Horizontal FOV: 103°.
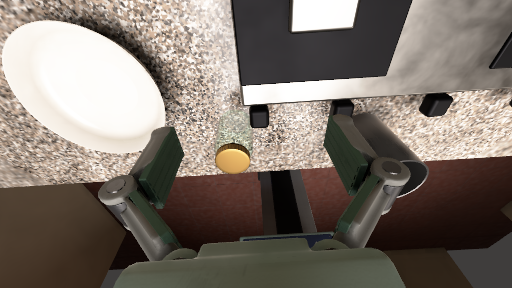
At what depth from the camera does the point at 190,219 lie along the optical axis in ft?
7.524

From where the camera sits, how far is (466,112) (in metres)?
0.438

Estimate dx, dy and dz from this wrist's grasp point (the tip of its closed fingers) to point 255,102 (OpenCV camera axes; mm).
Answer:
(1, -67, 222)

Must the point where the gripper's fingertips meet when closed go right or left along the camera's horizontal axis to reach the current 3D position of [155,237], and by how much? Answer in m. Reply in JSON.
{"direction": "left", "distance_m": 0.033}

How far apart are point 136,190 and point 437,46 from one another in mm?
427

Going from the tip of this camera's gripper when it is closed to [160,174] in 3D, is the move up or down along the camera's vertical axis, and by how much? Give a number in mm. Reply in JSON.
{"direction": "down", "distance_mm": 22}

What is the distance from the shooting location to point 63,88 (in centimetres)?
36.4

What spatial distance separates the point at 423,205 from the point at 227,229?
2226 mm

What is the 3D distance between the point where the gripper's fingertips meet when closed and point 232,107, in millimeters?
289

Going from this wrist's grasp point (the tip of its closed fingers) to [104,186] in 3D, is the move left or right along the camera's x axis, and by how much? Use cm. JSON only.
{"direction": "left", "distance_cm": 6.5}

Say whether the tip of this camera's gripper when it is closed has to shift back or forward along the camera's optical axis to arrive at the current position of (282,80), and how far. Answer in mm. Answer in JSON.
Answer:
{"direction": "forward", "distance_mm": 191}

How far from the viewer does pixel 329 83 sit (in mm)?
340

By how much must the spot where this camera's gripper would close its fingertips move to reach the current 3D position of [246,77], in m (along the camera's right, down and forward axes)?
(-0.013, -0.099, 0.186)

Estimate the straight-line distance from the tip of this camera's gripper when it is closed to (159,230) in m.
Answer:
0.079

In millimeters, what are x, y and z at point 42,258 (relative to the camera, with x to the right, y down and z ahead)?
(-1556, 834, 1493)

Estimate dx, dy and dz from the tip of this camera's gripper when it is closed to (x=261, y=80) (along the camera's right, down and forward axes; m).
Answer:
(0.011, -0.095, 0.190)

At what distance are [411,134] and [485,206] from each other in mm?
2983

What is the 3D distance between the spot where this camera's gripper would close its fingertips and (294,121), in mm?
318

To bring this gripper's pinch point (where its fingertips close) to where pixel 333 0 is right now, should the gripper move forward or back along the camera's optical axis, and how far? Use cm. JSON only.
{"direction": "forward", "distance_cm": 11.6}

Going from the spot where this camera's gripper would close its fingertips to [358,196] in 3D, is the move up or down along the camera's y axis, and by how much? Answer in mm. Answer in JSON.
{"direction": "down", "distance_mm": 26}
